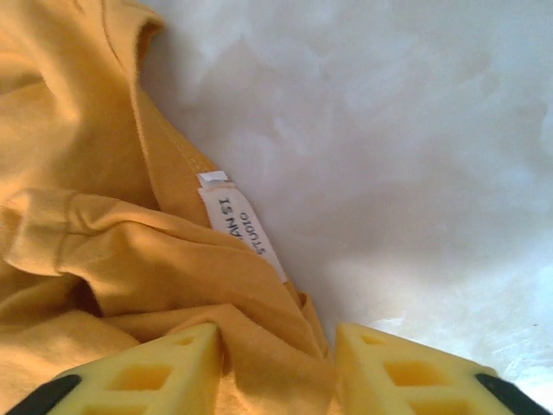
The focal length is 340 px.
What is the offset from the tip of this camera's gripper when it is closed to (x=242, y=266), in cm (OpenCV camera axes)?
(-1.0, -2.0, 0.1)

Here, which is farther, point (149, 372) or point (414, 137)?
point (414, 137)

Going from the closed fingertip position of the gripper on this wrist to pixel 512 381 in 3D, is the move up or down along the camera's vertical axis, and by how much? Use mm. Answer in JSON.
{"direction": "down", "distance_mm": 18}

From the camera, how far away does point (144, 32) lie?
0.125 metres

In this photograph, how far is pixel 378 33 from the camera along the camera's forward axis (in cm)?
10.6

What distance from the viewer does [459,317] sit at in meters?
0.109

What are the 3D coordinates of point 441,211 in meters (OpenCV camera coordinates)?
(0.052, 0.000, 0.106)

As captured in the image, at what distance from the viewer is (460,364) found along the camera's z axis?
0.067m

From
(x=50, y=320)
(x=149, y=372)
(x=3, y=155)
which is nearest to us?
(x=149, y=372)

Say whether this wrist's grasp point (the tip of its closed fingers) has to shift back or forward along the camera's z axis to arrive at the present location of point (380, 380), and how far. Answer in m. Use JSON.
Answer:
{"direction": "back", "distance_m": 0.031}

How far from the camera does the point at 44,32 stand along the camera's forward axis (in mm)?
110

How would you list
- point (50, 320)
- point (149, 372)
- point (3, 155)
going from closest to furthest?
point (149, 372)
point (50, 320)
point (3, 155)

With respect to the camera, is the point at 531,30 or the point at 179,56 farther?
the point at 179,56

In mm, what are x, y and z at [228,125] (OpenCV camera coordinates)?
(-18, -31, 125)

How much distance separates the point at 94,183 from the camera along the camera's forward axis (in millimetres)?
108

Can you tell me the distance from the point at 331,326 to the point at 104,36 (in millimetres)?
125

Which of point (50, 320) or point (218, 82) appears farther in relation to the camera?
point (218, 82)

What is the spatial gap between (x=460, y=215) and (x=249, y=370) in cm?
7.7

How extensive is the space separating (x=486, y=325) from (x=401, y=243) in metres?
0.037

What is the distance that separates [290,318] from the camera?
9.2 centimetres

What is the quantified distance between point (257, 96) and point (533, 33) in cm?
8.3

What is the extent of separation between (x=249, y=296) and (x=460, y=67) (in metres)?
0.091

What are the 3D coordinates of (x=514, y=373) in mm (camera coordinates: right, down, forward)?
(75, 51, 106)

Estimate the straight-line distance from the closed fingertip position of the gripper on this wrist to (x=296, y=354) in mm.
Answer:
9

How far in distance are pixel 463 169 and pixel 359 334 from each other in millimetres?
60

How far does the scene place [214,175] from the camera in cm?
11.4

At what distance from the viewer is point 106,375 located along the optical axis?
0.064 metres
